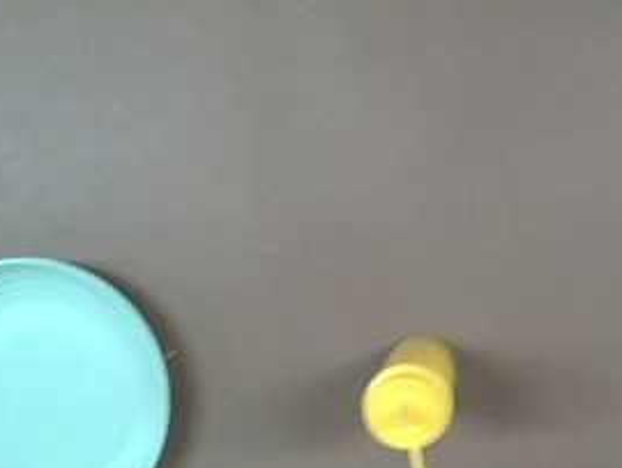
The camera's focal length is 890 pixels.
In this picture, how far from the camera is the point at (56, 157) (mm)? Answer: 671 mm.
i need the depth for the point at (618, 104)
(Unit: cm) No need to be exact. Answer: 60 cm.
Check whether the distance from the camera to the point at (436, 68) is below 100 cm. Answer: Yes.
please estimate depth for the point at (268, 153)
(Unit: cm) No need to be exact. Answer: 64 cm.
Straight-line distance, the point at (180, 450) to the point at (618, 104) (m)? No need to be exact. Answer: 0.40 m.
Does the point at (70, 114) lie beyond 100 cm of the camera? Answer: No.
